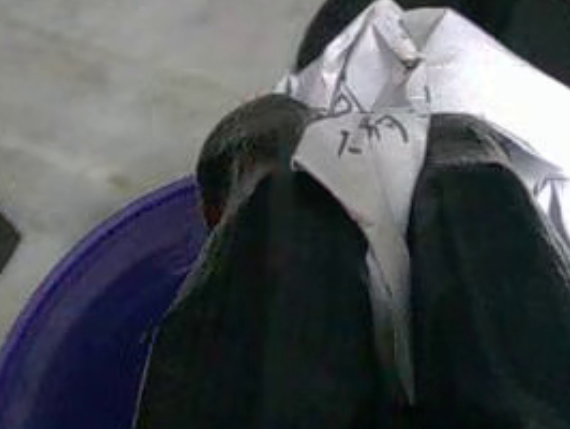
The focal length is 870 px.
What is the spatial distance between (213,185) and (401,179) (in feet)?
0.06

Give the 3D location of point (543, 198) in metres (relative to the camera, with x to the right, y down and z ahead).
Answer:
(0.029, -0.002, 0.100)

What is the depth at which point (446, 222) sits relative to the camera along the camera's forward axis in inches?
2.62

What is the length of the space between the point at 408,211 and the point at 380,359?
1.3 centimetres

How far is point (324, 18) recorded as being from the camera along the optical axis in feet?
2.51

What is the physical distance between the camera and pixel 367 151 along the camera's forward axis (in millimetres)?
74

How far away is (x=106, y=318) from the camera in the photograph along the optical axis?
0.46 m

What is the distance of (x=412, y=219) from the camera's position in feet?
0.23

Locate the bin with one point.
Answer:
[67, 425]

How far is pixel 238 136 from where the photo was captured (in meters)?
0.08

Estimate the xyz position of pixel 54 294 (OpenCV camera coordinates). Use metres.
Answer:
(-0.105, 0.036, 0.406)

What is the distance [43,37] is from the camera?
791mm

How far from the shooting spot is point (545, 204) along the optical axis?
0.326 ft

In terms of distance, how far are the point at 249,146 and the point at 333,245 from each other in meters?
0.02
